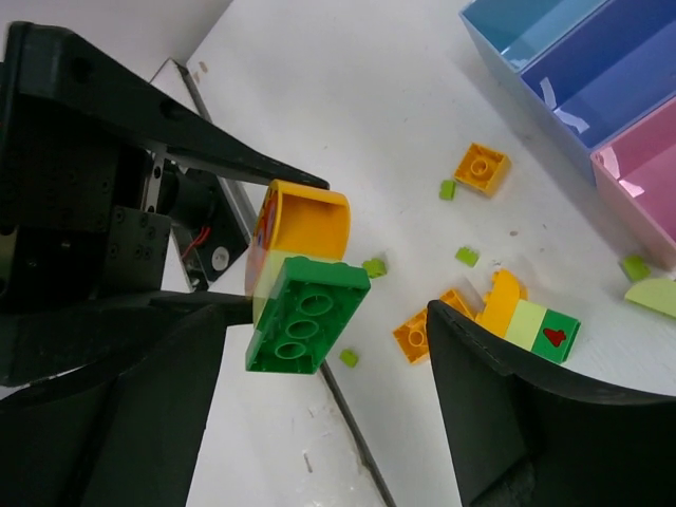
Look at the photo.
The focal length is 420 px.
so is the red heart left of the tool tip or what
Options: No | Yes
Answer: No
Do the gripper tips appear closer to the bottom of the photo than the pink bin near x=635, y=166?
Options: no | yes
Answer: yes
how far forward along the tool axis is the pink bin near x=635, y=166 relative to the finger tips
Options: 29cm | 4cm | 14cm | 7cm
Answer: 14cm
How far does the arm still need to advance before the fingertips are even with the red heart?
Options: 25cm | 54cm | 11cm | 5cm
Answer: 5cm
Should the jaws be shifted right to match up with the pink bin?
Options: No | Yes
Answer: Yes
